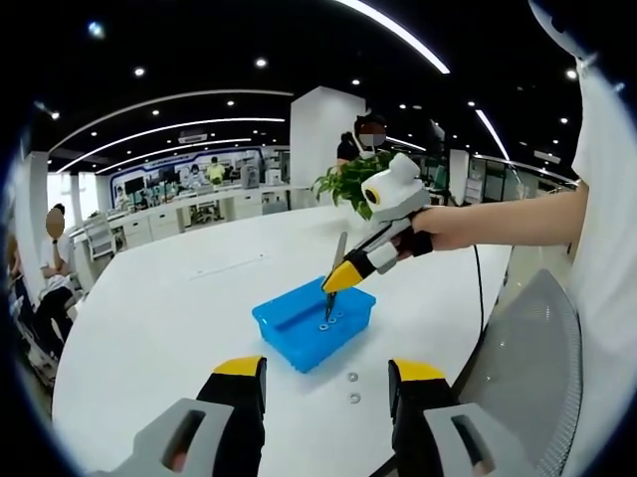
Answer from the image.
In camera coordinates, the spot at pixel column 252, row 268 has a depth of 21.5 in.
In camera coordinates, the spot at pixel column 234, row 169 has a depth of 186.9 in.
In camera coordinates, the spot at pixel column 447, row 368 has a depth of 9.7 in.
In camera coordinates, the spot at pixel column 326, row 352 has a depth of 10.9 in.
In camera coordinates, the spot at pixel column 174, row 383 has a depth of 7.9 in.
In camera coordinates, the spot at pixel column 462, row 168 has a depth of 185.8 in.
